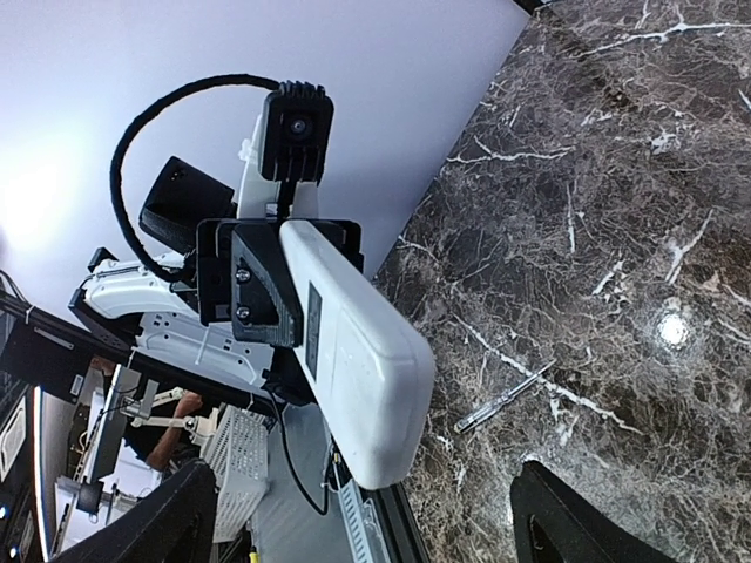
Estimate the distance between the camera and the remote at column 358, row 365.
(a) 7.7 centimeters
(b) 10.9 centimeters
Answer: b
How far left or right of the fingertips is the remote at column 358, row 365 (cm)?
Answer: left by 0.2 centimeters
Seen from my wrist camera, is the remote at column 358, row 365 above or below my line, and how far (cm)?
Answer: up by 2.0 centimeters
